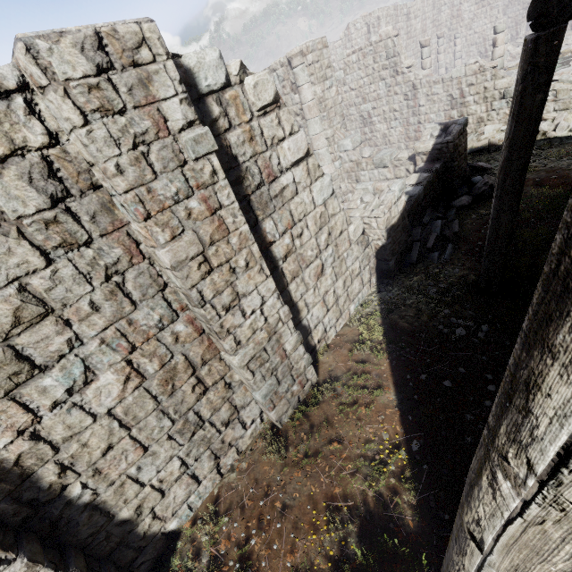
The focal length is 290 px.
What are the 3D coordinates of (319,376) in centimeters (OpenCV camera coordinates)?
(74, 201, 634)

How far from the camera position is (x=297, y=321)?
605 centimetres

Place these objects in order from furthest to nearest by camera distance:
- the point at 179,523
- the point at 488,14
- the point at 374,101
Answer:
the point at 488,14 → the point at 374,101 → the point at 179,523

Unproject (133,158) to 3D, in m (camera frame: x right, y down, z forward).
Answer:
(-1.61, -1.34, 3.02)

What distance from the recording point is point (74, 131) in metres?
2.72

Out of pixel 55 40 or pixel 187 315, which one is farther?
pixel 187 315

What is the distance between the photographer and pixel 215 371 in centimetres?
477

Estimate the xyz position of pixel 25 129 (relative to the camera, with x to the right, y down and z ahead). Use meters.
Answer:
(-2.45, -1.48, 2.69)

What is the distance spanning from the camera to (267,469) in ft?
16.7

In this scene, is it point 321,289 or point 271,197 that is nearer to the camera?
point 271,197

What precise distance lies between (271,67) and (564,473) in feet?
49.8

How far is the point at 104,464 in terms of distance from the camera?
3756 millimetres

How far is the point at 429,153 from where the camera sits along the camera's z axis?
33.2 feet

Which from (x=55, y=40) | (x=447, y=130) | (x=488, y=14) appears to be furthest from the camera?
(x=488, y=14)

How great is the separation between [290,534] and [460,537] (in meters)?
3.33

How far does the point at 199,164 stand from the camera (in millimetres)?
3535

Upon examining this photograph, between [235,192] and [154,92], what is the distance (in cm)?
164

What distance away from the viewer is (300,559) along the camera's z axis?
3977 mm

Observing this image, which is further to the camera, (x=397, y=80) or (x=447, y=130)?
(x=397, y=80)

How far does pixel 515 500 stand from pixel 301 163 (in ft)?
17.3

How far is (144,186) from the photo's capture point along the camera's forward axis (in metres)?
3.13

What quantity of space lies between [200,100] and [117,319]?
3.05 metres

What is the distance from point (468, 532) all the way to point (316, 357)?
502 cm
